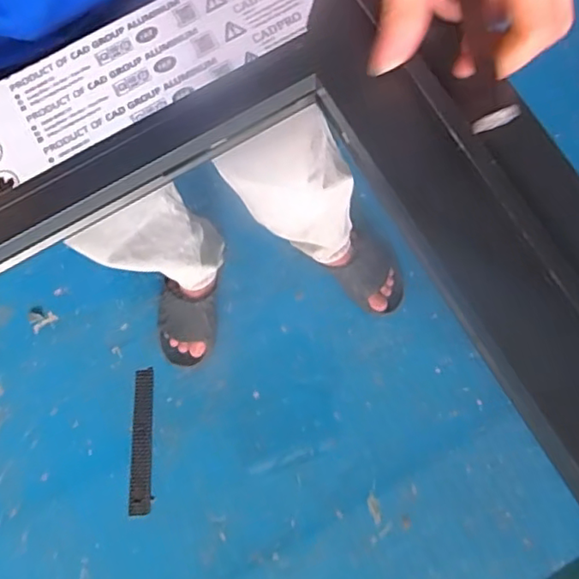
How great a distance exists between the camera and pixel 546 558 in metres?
1.06

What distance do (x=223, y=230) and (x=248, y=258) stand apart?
0.07 meters

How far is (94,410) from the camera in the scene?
45.52 inches

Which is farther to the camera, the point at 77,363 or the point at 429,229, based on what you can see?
the point at 77,363

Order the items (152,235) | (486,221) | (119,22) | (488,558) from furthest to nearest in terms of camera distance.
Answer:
(488,558), (152,235), (119,22), (486,221)

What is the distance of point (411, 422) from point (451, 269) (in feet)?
3.00

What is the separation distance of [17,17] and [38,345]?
976mm

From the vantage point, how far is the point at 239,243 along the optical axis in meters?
1.20

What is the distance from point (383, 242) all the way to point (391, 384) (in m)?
0.28

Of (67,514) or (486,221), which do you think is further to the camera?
(67,514)

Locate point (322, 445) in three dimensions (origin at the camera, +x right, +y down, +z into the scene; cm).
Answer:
(6.4, 30.4, 115.3)

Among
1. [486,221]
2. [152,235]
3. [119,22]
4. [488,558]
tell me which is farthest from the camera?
[488,558]

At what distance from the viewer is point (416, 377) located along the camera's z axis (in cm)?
116.2

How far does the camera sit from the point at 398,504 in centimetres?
112.3

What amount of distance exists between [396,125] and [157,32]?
141 mm

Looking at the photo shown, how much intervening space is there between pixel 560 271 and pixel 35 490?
1135mm

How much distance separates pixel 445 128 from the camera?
12.20 inches

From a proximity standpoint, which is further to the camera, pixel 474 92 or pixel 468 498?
pixel 468 498

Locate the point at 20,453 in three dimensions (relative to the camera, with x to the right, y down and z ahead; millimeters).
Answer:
(-528, 322, 1163)

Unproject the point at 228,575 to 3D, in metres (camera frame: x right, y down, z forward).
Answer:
(-0.113, 0.527, 1.093)

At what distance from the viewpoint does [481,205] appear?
0.30 metres

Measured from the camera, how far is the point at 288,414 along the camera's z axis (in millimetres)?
1170

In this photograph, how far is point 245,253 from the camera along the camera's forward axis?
3.943ft
